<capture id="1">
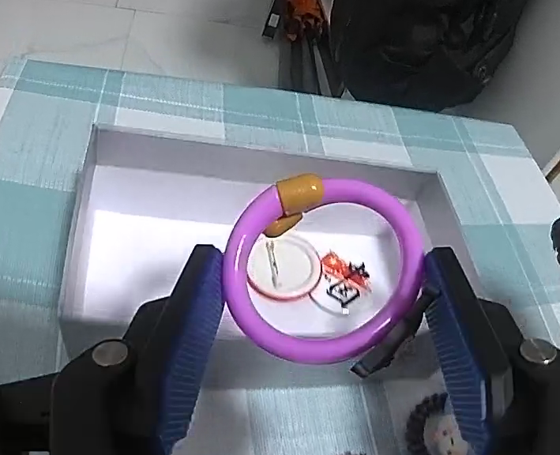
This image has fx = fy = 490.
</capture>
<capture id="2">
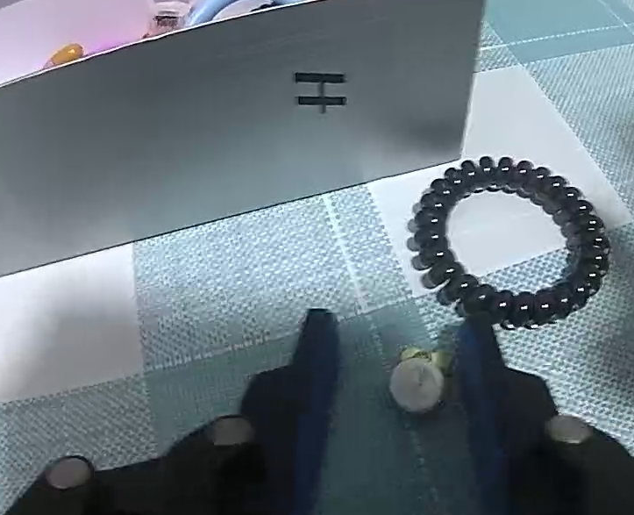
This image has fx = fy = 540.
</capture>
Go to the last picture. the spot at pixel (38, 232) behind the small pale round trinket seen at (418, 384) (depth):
24 mm
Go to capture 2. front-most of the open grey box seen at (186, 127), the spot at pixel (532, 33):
the open grey box seen at (186, 127)
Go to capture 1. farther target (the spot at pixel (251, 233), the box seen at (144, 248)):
the box seen at (144, 248)
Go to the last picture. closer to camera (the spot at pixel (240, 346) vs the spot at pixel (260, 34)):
the spot at pixel (260, 34)
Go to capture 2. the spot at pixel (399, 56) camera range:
118 mm
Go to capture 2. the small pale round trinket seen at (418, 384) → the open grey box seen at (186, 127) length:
77 mm
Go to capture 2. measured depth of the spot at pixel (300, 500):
74 mm
